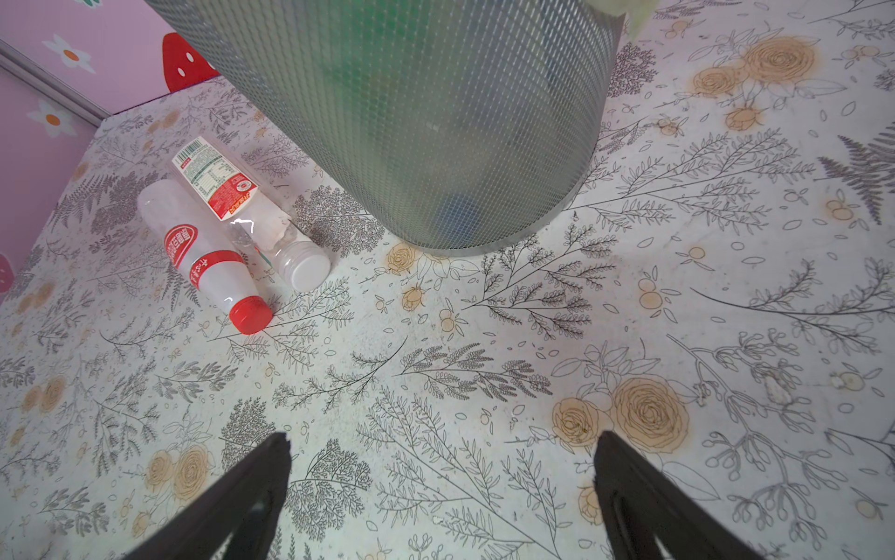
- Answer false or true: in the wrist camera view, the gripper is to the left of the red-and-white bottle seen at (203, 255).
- false
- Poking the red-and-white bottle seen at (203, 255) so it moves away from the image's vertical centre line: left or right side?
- right
